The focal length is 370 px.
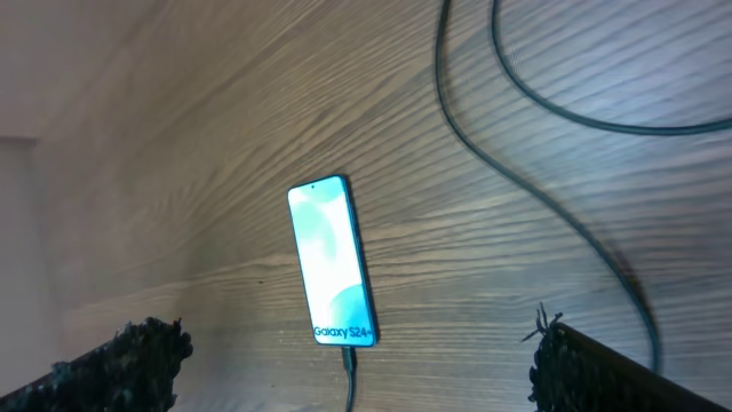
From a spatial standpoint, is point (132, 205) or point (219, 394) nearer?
point (219, 394)

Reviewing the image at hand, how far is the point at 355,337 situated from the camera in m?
0.34

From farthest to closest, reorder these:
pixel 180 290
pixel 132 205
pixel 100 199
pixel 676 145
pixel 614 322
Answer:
pixel 100 199 > pixel 132 205 > pixel 180 290 > pixel 614 322 > pixel 676 145

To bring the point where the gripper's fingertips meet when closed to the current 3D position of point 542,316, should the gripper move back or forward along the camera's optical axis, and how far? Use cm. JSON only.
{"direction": "forward", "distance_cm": 16.3}

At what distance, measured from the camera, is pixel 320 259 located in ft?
1.18

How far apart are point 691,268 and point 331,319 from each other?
27.4 cm

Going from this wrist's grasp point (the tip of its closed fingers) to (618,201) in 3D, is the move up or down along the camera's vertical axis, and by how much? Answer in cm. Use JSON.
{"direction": "up", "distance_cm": 3.6}

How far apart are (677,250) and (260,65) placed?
39.0cm

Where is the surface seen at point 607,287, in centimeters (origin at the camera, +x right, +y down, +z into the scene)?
(15.6, 5.3, 23.5)

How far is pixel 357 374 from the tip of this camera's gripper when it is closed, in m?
0.29

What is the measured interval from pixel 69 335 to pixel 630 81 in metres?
1.06

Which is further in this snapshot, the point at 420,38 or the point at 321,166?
the point at 321,166

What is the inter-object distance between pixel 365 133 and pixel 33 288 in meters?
0.91

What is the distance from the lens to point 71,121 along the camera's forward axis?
710 mm

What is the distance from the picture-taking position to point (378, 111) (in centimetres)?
32.1

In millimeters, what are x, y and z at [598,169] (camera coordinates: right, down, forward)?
(149, -22, 233)

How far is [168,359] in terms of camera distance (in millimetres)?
89

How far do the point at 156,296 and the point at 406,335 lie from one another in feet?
1.43

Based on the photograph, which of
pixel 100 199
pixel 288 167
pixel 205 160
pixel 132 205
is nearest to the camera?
pixel 288 167

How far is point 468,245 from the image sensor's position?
28.5 centimetres

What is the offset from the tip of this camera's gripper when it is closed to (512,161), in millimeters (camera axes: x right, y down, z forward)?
(107, -65, 167)

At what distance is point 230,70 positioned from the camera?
0.43m

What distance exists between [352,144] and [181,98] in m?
0.29

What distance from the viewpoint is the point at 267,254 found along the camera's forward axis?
1.361 feet

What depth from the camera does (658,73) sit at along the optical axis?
21.3 cm

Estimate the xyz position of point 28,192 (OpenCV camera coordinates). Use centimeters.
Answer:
(-76.8, -2.6, 84.5)
